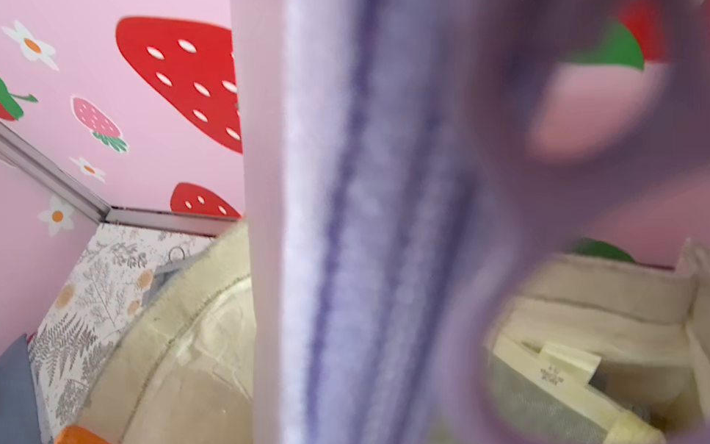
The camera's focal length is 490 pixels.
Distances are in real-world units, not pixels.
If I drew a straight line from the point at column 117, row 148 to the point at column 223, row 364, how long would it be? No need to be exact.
Just about 43 cm.
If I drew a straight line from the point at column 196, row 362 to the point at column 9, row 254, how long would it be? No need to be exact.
Just about 63 cm.
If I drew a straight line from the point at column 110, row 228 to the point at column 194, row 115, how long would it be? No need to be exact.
Just about 38 cm.
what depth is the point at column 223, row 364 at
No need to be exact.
Estimated at 30 cm.
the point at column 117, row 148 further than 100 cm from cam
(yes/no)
no
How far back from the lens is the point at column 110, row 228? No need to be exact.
Looks like 76 cm.
